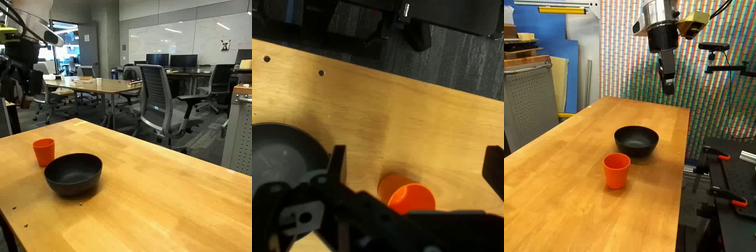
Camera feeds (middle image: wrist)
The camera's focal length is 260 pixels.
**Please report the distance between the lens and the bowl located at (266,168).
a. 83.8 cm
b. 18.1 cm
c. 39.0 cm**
c

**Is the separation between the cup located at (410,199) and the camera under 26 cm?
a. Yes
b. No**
b

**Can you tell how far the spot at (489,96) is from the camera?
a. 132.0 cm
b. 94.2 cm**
a

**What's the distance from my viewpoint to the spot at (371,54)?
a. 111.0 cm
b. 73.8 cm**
a

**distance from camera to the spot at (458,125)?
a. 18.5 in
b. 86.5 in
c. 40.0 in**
a

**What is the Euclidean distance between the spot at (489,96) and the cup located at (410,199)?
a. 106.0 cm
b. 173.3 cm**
a

